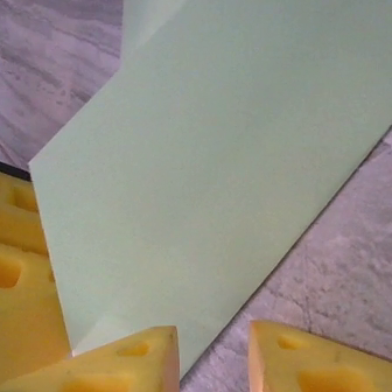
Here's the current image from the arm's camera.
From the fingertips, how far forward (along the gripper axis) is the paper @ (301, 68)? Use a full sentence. Moving straight along its axis, the tool tip reaches the level of the paper @ (301, 68) after 10 mm.
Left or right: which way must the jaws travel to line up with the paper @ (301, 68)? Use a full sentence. The lateral correction needed for the paper @ (301, 68) is to the right.
